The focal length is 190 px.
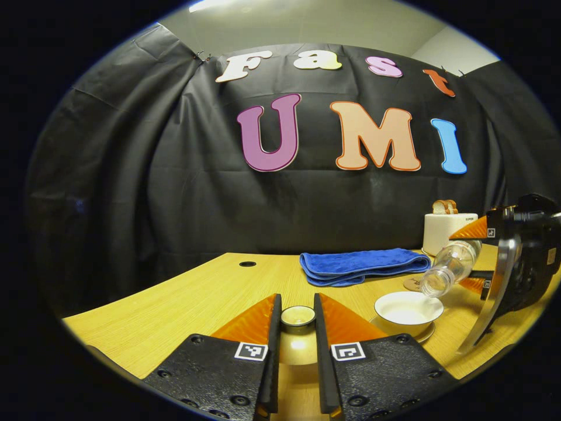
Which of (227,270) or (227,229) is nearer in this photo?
(227,270)

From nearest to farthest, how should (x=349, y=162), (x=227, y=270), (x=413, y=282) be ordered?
(x=413, y=282) → (x=227, y=270) → (x=349, y=162)

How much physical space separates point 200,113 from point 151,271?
719 millimetres

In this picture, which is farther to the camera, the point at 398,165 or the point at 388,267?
the point at 398,165

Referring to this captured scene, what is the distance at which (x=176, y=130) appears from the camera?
57.2 centimetres

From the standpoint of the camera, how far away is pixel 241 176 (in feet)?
2.232

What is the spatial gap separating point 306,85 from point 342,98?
168mm

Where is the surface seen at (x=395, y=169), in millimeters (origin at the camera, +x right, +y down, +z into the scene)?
(409, -170, 567)

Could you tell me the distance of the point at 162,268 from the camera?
535mm

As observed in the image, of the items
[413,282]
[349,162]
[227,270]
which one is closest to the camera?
[413,282]

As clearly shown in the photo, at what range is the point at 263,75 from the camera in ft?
2.154

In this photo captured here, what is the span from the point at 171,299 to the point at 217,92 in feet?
2.992

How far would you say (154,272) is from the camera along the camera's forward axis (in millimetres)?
512

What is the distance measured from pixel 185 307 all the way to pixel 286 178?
550 millimetres

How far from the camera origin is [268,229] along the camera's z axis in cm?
68.3

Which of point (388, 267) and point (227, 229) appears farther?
point (227, 229)

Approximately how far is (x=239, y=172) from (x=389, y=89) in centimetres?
76.9

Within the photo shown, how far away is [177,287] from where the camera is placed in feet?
1.084

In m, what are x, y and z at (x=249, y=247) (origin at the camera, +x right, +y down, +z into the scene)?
(-0.122, 0.161, 0.702)

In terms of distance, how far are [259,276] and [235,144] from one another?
1.806 feet

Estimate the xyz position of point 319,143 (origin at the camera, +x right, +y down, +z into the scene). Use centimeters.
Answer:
(13.5, -27.3, 62.0)

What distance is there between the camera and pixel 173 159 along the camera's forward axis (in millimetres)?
571

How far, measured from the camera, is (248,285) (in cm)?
38.3
